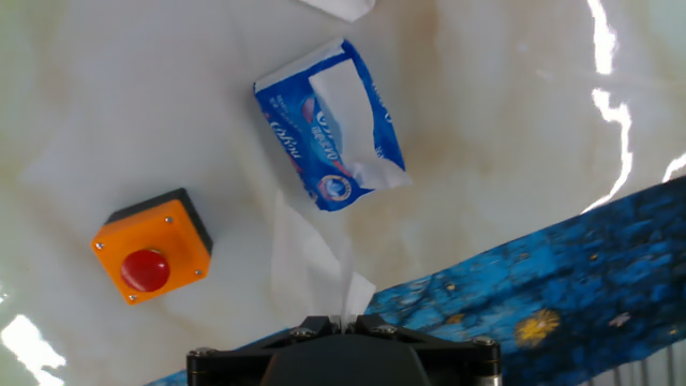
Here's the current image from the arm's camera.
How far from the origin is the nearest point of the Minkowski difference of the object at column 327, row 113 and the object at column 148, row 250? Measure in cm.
10.3
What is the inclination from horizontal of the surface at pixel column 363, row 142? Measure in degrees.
56
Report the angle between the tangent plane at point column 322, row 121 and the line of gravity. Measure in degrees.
79
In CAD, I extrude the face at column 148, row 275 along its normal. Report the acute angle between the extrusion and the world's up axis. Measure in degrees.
14
